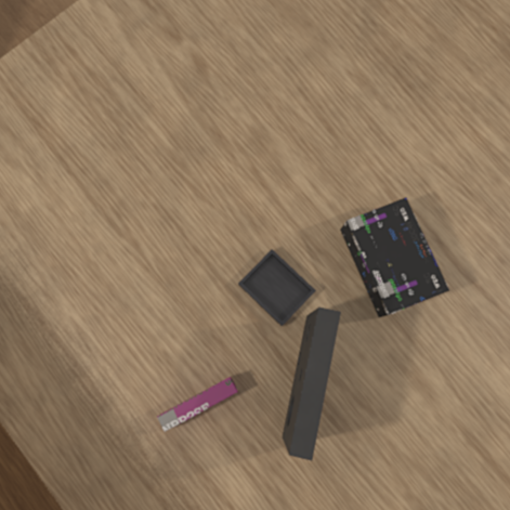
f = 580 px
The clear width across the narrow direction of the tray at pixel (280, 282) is 5.8 cm.
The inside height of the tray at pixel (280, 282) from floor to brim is 1.3 cm.
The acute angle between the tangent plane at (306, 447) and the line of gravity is 90 degrees.
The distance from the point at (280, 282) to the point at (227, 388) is 16.0 cm.
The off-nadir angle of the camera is 10 degrees.
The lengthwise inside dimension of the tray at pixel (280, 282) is 7.3 cm.
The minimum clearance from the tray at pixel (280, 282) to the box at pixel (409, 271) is 6.6 cm.
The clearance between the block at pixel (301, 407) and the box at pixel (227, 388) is 6.9 cm.
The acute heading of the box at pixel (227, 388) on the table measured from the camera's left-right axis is 28 degrees.
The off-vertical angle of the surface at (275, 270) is 89 degrees.
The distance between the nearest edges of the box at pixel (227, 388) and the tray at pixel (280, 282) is 9.5 cm.
